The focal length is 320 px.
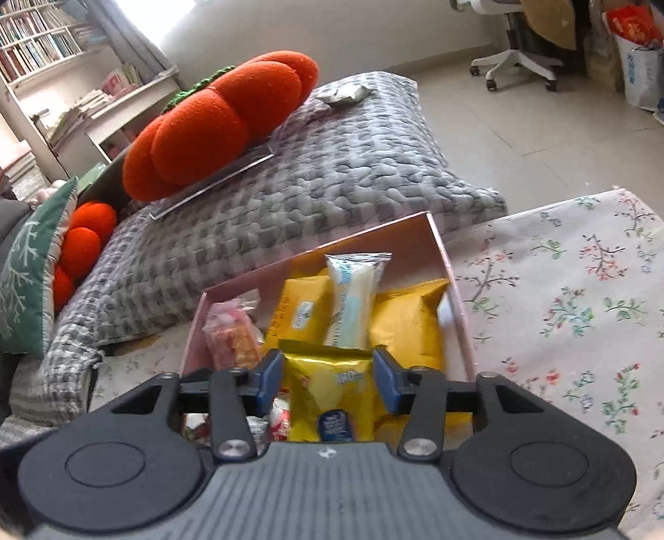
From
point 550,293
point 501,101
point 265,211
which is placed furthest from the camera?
point 501,101

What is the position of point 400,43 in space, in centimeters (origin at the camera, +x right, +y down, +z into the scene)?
(44.7, -147.6, 163.7)

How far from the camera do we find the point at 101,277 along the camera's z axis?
49.1 centimetres

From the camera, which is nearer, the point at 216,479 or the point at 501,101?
the point at 216,479

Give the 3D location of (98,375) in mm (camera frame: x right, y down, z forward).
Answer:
(-365, 161, 373)

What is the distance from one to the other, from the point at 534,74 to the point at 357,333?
182.9 cm

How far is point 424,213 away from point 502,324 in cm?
11.2

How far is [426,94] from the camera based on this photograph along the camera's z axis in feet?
4.753

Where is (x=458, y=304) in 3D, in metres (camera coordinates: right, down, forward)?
(0.081, 0.022, 0.190)

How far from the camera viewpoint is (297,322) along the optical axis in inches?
9.55

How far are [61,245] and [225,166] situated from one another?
0.437 m

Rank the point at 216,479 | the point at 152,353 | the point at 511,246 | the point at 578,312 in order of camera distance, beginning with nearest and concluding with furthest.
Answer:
the point at 216,479 → the point at 578,312 → the point at 511,246 → the point at 152,353

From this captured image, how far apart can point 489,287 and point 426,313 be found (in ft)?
0.264

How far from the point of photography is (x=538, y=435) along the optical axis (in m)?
0.052

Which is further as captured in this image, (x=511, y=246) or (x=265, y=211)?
(x=265, y=211)

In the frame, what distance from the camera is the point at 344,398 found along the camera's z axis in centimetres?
16.9

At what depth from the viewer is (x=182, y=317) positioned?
0.385m

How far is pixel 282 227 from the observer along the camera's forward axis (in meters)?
0.320

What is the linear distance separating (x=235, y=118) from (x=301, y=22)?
70.11 inches

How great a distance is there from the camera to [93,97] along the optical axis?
0.896 meters

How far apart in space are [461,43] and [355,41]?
0.730 metres

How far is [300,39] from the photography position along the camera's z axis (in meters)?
1.598

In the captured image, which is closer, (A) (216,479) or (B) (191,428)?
(A) (216,479)
